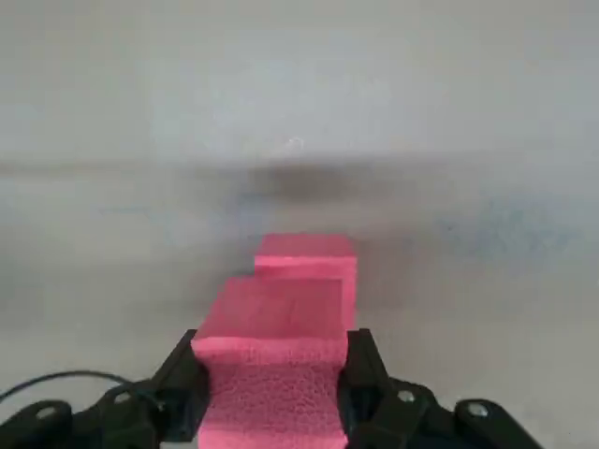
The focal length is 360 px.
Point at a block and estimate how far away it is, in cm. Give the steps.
Pixel: (253, 357)
Endpoints: (202, 362), (343, 362)
Size in pixels = 343 − 202 = 141 px
Physical size ≈ 4.6 cm
Distance from the camera = focal length × physical size / size in pixels = 360 × 4.6 / 141 = 11.7 cm
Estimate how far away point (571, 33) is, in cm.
24.9
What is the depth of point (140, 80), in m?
0.26
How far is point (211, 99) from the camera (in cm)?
26.0
